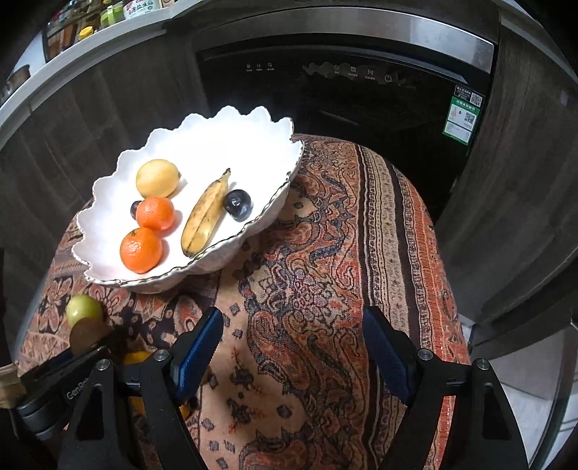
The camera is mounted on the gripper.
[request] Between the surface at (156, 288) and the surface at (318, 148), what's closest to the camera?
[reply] Looks like the surface at (156, 288).
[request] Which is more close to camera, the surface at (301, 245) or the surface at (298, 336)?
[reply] The nearer one is the surface at (298, 336).
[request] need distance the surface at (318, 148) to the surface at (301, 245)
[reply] I get 16.7cm.
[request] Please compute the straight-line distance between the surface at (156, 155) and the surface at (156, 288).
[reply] ~23.6cm
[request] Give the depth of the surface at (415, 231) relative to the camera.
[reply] Depth: 20.4cm.
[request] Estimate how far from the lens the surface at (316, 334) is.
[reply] Maybe 15.7cm.
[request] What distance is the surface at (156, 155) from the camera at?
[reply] Looks like 26.8cm.
